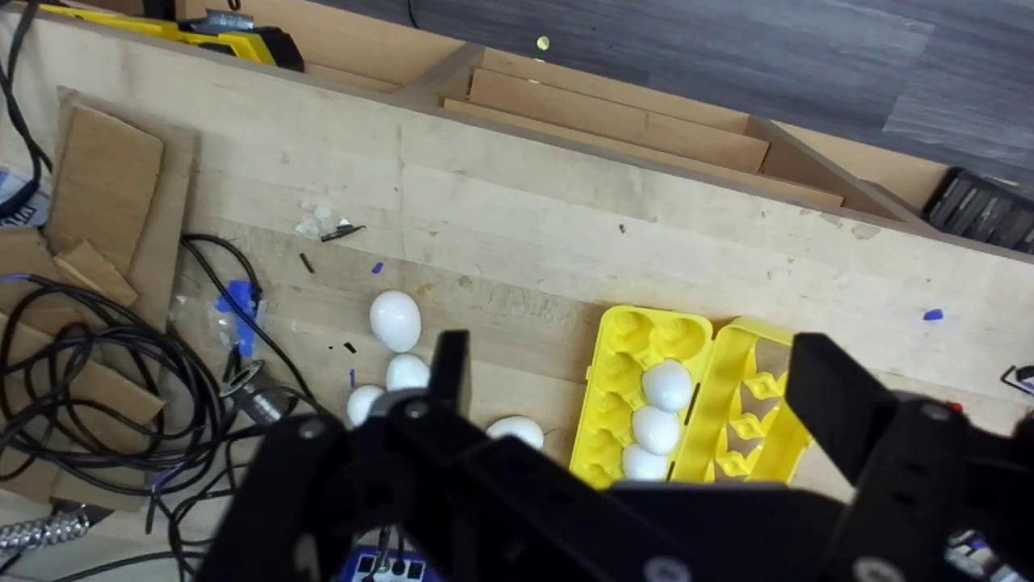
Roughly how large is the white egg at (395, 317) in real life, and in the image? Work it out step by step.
Real size: about 5.8 cm
Opposite edges: (395, 290), (395, 351)
Size in the image = 351 - 290 = 61 px
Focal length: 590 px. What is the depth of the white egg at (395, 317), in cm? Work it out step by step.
Depth = focal length * real size / size in the image = 590 * 5.8 / 61 = 56.1 cm
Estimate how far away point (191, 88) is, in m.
0.49
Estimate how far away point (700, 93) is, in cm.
134.1
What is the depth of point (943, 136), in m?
1.36
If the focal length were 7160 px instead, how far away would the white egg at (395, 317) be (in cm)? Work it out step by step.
Depth = focal length * real size / size in the image = 7160 * 5.8 / 61 = 680.8 cm
